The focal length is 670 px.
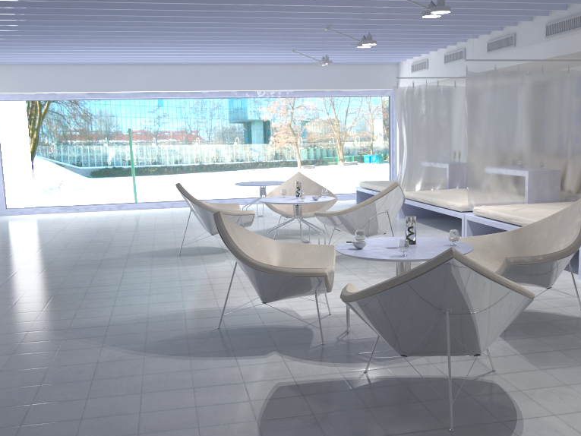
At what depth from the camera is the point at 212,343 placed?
4017 millimetres

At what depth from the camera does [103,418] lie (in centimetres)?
298

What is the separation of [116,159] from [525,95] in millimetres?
8388

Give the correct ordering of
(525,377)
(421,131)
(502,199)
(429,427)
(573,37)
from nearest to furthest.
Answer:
(429,427) < (525,377) < (573,37) < (502,199) < (421,131)

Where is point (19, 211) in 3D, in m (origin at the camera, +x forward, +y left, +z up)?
(11.52, 4.55, 0.10)

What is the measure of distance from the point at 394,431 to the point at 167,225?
7.27 m

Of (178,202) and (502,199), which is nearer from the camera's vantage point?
(502,199)

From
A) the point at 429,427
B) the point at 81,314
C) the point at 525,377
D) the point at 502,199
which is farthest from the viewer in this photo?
the point at 502,199

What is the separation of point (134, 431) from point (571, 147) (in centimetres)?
637

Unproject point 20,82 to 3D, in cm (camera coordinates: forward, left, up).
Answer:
(1117, 435, 218)

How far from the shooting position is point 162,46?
946 centimetres

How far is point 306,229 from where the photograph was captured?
8.83 m

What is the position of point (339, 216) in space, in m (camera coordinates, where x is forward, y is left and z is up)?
(6.44, -0.47, 0.01)

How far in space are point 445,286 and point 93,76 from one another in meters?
9.82

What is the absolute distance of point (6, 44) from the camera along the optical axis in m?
9.09

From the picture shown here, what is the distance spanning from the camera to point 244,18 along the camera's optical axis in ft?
24.8

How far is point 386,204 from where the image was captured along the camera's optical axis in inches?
254

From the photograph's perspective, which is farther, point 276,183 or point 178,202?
point 178,202

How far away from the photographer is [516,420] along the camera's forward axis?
2.79 m

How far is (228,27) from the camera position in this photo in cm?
788

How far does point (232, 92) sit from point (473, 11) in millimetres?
5509

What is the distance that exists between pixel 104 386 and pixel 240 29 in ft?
19.0

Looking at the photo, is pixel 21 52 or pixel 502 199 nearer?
pixel 502 199
